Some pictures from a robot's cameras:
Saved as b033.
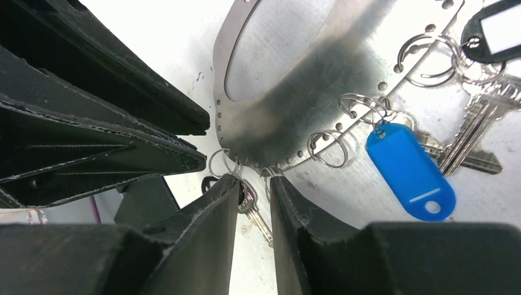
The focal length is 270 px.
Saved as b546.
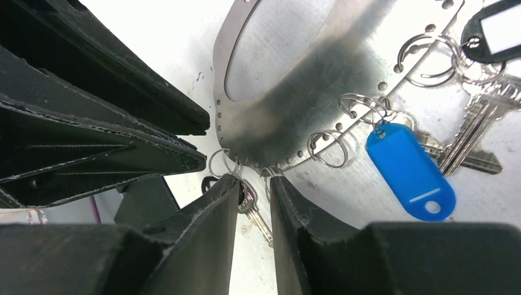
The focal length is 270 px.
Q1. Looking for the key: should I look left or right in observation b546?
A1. right

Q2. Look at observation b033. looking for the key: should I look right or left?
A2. right

